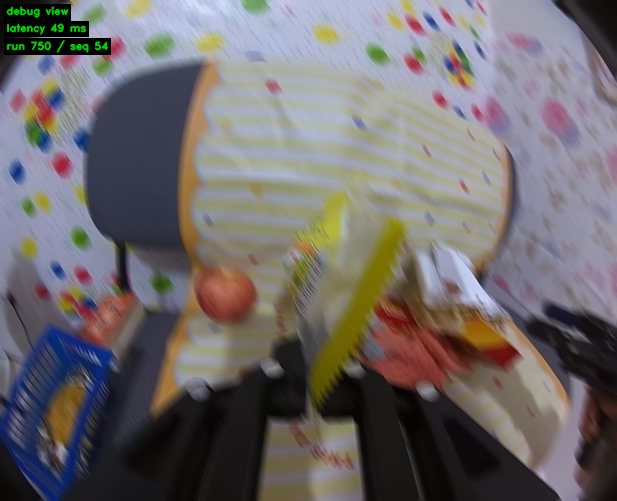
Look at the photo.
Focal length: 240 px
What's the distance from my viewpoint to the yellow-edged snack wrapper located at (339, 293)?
68 mm.
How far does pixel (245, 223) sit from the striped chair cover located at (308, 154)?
113 mm.
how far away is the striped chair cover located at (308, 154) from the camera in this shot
260 mm.
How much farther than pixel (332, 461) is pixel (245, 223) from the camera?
136 mm.
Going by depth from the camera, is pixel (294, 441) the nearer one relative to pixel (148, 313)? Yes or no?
Yes.
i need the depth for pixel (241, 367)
235 mm.
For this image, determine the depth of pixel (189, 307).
312 mm.
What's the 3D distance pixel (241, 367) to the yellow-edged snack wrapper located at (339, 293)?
214 mm.
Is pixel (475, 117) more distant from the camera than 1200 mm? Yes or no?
No.
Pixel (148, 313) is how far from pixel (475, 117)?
938 mm.
